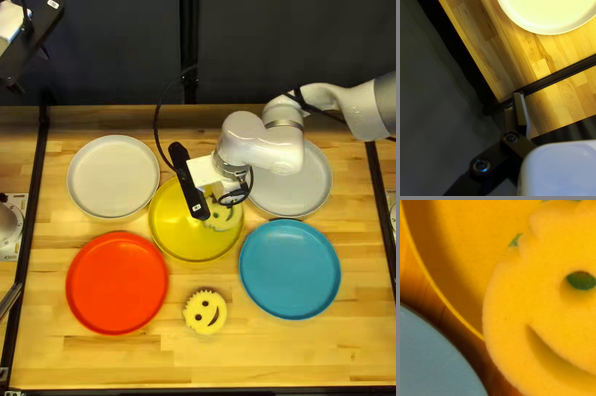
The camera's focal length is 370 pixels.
What depth does the camera see point [546, 368] at?
(1) 73.8 centimetres
(2) 15.9 centimetres
(3) 34.2 centimetres
2
The sponge at [592, 309] is how far from the camera?
(1) 43.3 centimetres
(2) 74.7 centimetres
(3) 25.1 centimetres
(4) 14.6 centimetres
4
Which is the far one, point [456, 302] or point [582, 202]?
(1) point [456, 302]
(2) point [582, 202]
1
Tell me the depth offset from point [566, 264] to point [536, 395]. Use centimeters.
2.2 centimetres
Estimate how far point [546, 368] lies from the sponge at [592, 309] in the physical scene.
(1) 2.1 centimetres
(2) 3.3 centimetres
2
